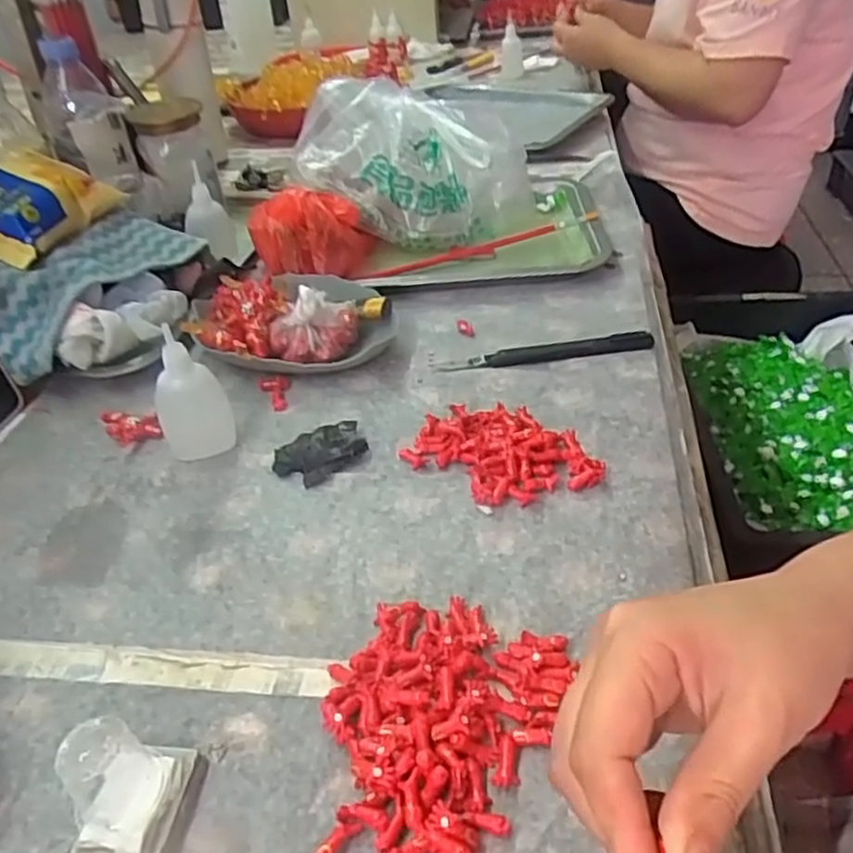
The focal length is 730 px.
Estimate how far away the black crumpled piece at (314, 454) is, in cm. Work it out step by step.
Endpoints: (274, 473), (357, 423)
True size: about 6.4 cm
Size in the image = sqrt((357 - 274)^2 + (473 - 423)^2) = 97 px
Depth = focal length * true size / size in the image = 730 * 6.4 / 97 = 48.2 cm
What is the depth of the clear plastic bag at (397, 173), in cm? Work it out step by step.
Endpoints: (296, 142), (531, 215)
True size: about 23.4 cm
Size in the image = sqrt((531 - 296)^2 + (215 - 142)^2) = 246 px
Depth = focal length * true size / size in the image = 730 * 23.4 / 246 = 69.4 cm
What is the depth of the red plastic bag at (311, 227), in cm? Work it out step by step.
Endpoints: (250, 238), (376, 238)
True size: about 11.0 cm
Size in the image = 376 - 250 = 126 px
Depth = focal length * true size / size in the image = 730 * 11.0 / 126 = 63.7 cm
